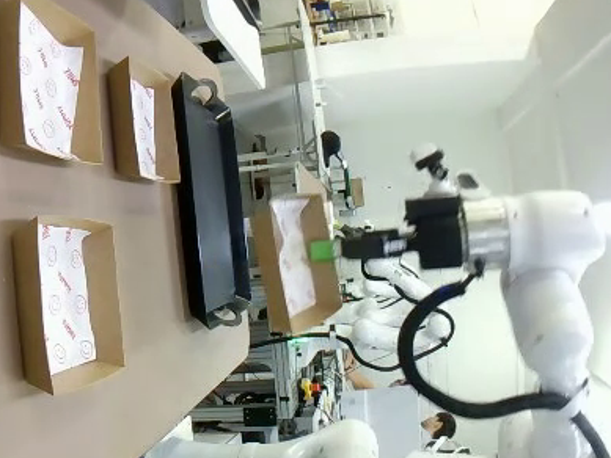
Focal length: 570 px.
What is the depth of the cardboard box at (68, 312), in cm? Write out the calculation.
Physical size ≈ 15.6 cm
Edges: (60, 216), (75, 390)
Size in the image = sqrt((75 - 60)^2 + (390 - 216)^2) = 175 px
Depth = focal length * physical size / size in the image = 570 * 15.6 / 175 = 50.8 cm
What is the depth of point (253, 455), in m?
1.012
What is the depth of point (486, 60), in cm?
382.2
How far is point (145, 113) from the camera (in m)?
0.696
